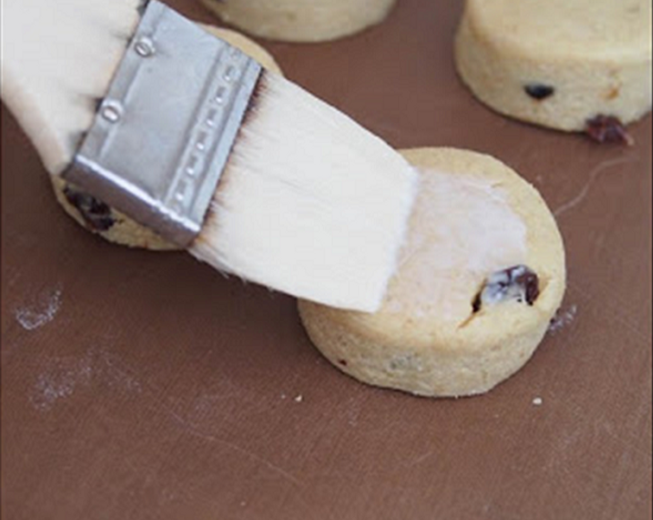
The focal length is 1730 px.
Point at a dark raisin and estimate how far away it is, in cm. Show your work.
Location: (508, 287)
Edge pixels: (474, 298), (539, 278)
Span in the image = √((539 - 474)² + (298 - 278)²) = 68 px
Real span ≈ 1.4 cm
Distance from the camera = focal length × real span / span in the image = 1730 × 1.4 / 68 = 35.6 cm
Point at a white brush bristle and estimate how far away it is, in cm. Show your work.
Location: (310, 202)
Edge pixels: (259, 86), (370, 310)
Span in the image = √((370 - 259)² + (310 - 86)²) = 250 px
Real span ≈ 5.0 cm
Distance from the camera = focal length × real span / span in the image = 1730 × 5.0 / 250 = 34.6 cm
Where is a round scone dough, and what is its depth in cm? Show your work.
Location: (455, 286)
Edge pixels: (380, 386), (529, 185)
Span in the image = √((529 - 380)² + (386 - 185)²) = 250 px
Real span ≈ 5.2 cm
Distance from the camera = focal length × real span / span in the image = 1730 × 5.2 / 250 = 36.0 cm
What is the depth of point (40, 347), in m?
0.38
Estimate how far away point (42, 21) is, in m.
0.32
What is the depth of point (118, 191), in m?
0.32
